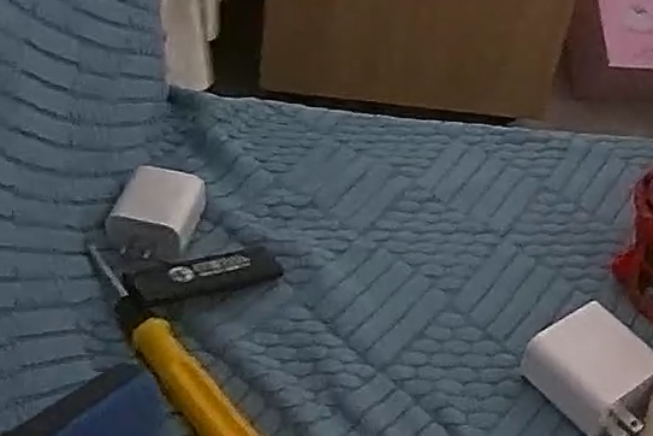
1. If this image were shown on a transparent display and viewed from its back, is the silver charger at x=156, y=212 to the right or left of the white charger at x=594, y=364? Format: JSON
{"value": "right"}
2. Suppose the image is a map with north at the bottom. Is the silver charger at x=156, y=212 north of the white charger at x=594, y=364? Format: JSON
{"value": "no"}
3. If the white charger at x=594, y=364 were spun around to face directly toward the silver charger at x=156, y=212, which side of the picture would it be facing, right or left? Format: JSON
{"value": "left"}
